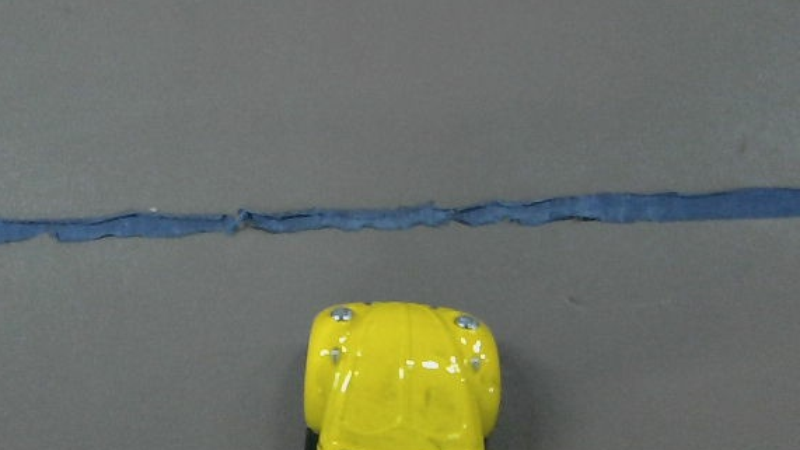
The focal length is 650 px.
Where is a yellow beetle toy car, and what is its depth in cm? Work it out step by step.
Location: (402, 376)
Opposite edges: (304, 402), (499, 402)
Size in pixels = 499 - 304 = 195 px
Physical size ≈ 4.4 cm
Distance from the camera = focal length · physical size / size in pixels = 650 · 4.4 / 195 = 14.7 cm
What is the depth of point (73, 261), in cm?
20.2
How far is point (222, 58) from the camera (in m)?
0.226
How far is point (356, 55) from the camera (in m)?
0.224
